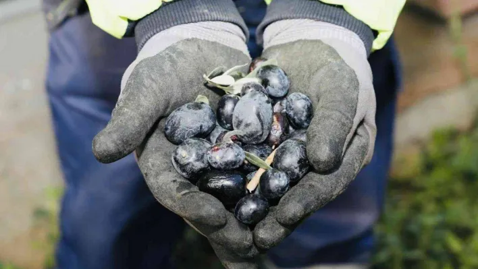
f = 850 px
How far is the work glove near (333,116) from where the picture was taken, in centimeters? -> Approximately 47.9 centimeters.
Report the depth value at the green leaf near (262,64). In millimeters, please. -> Approximately 536 millimeters.
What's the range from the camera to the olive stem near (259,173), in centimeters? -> Approximately 49.4 centimeters.
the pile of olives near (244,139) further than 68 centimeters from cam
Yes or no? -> No.
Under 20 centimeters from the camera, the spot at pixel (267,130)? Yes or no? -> No.
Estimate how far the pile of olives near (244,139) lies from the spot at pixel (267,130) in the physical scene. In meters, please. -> Approximately 0.015 meters.
